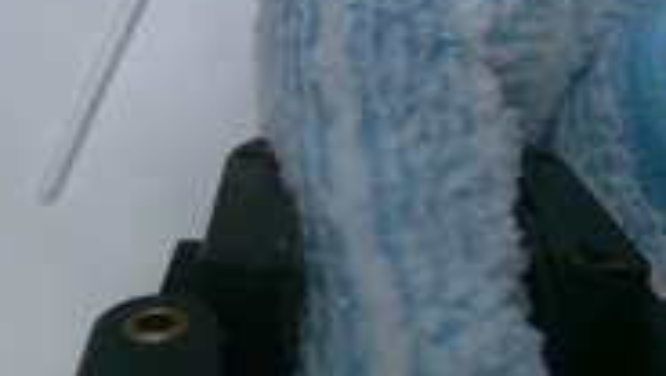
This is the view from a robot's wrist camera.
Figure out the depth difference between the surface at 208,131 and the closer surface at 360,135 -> The distance from the camera to the surface at 208,131 minus the distance to the surface at 360,135 comes out to 4.6 cm.
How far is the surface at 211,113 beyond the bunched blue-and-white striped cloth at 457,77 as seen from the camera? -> Relative to the camera, the surface at 211,113 is deeper than the bunched blue-and-white striped cloth at 457,77 by 4.5 cm.
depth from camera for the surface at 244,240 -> The surface at 244,240 is at a depth of 7.4 cm.
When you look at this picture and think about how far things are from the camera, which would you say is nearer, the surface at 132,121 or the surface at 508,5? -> Between the surface at 132,121 and the surface at 508,5, the one that comes first in depth is the surface at 508,5.
